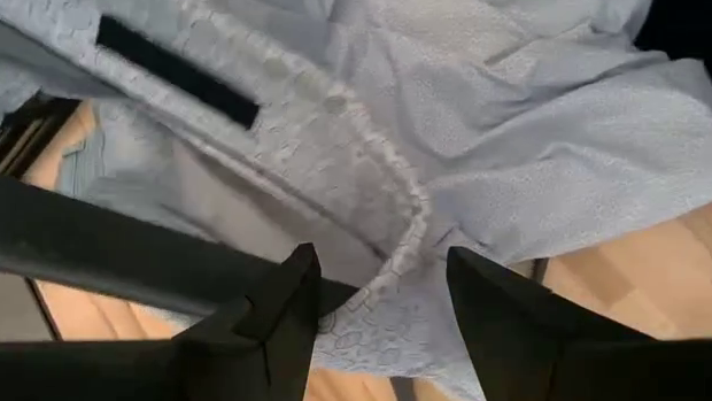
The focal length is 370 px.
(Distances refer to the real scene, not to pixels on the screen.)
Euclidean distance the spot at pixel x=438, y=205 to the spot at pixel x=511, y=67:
15.0 centimeters
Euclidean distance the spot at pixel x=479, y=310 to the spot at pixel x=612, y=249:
31.2 centimeters
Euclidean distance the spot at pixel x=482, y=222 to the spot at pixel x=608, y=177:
11.4 centimeters
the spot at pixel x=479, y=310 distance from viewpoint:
8.6 centimeters
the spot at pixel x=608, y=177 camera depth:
33.1 centimeters
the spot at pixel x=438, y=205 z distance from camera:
37.9 centimeters
